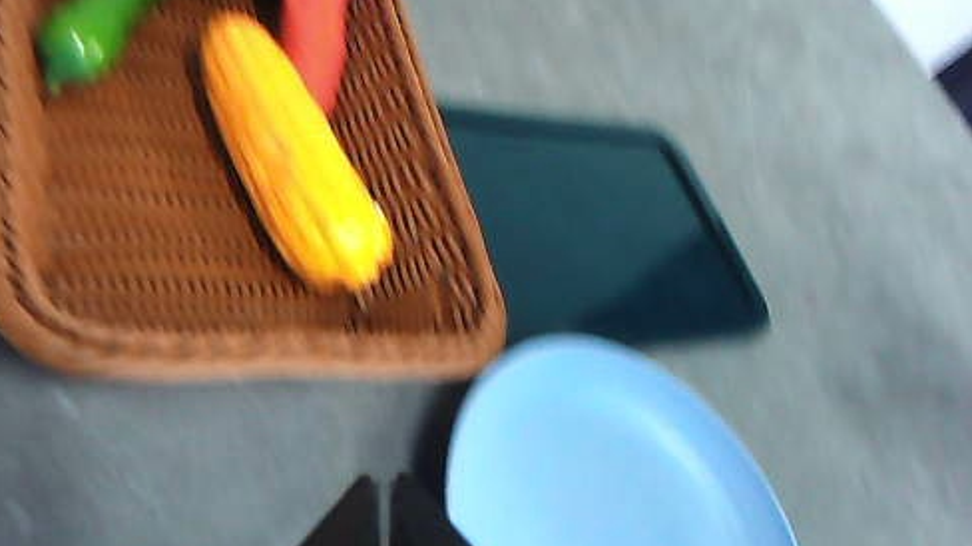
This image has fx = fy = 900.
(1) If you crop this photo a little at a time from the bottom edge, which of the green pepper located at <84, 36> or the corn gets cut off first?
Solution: the corn
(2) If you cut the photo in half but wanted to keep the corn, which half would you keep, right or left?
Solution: left
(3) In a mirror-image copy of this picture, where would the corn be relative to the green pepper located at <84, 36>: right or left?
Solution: left
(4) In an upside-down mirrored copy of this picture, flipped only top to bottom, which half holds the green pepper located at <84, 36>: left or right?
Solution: left
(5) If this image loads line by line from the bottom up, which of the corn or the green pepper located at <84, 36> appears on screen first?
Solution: the corn
